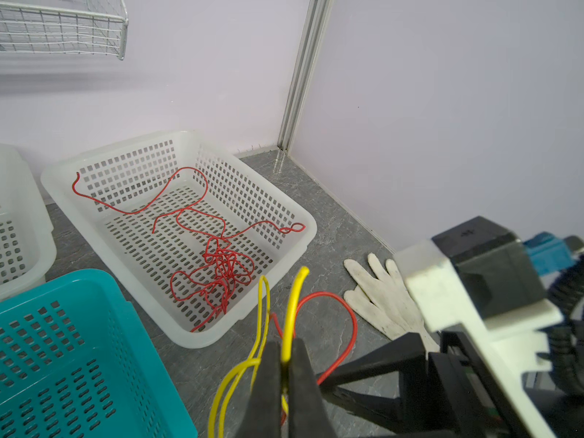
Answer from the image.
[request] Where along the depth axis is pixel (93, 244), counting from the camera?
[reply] Around 27.7 cm
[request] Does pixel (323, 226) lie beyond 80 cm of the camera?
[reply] Nope
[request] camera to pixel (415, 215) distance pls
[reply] Around 57.7 cm
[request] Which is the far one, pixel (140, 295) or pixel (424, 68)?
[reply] Pixel (424, 68)
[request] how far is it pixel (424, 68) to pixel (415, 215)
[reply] Around 28.1 cm
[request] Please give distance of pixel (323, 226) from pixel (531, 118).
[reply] Around 38.1 cm
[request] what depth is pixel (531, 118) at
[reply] Around 40.4 cm
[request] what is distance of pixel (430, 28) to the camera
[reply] Around 45.1 cm
